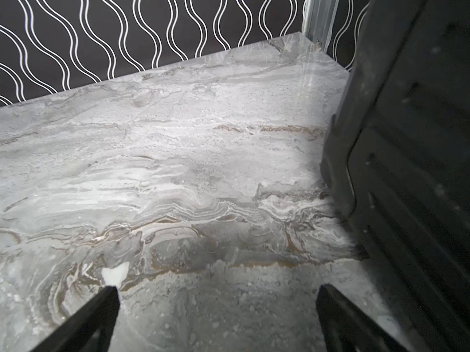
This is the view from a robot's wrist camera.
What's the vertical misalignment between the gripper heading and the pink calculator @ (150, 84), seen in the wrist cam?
I can't spot any pink calculator.
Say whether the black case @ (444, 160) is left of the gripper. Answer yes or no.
no
